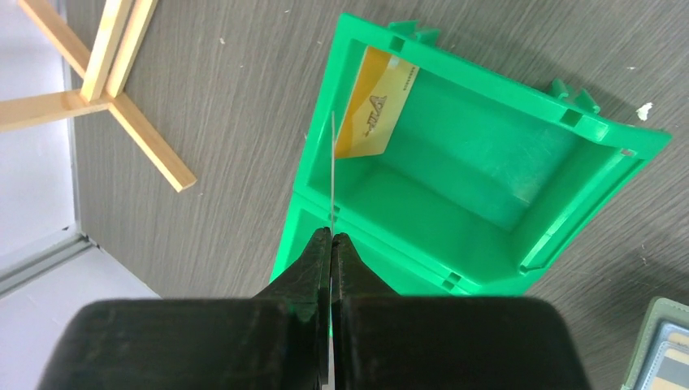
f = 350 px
**Question:** How far away does point (x=311, y=65) sit from the point where this was shot (cm)?
**Answer:** approx. 29.0 centimeters

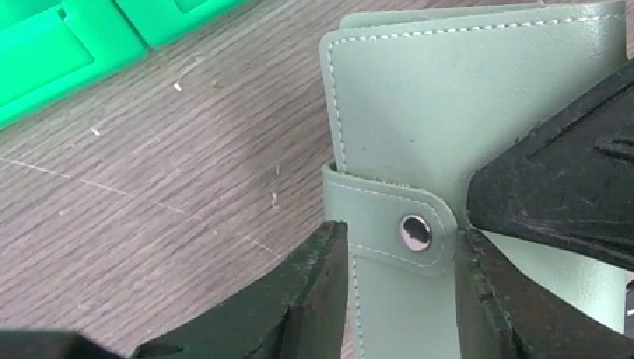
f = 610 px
**Question:** How far away does the card holder at (x=472, y=98) sit from the point where this was shot (cm)?
**Answer:** approx. 13.8 centimeters

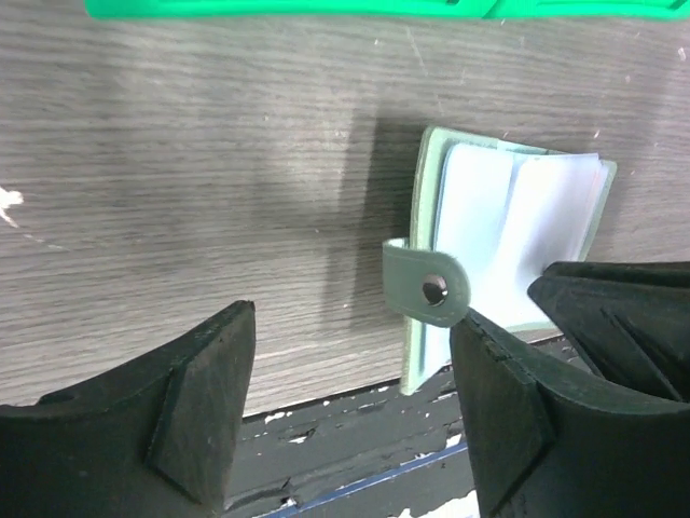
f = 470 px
**Question:** How far away does point (x=624, y=330) sit from the point where this was shot (cm)?
**Answer:** approx. 20.4 centimeters

